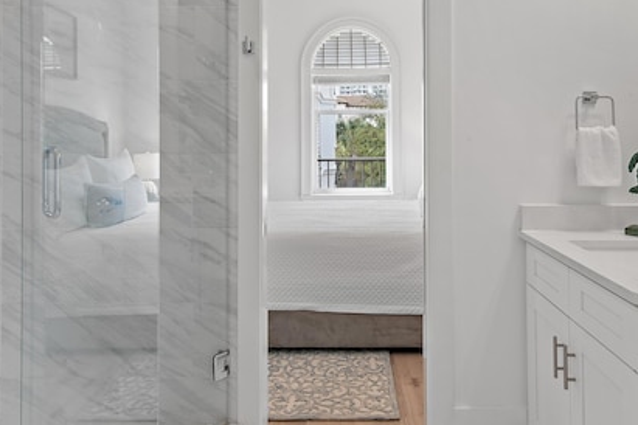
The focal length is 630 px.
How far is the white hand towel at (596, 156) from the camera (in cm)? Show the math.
Edge pixels: (598, 125), (598, 187)
True size ≈ 23.4 cm
Size in the image = 187 - 125 = 62 px
Depth = focal length × true size / size in the image = 630 × 23.4 / 62 = 237.8 cm
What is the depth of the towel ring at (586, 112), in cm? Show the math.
Edge pixels: (574, 110), (615, 110)
True size ≈ 16.4 cm
Size in the image = 615 - 574 = 41 px
Depth = focal length × true size / size in the image = 630 × 16.4 / 41 = 252.0 cm
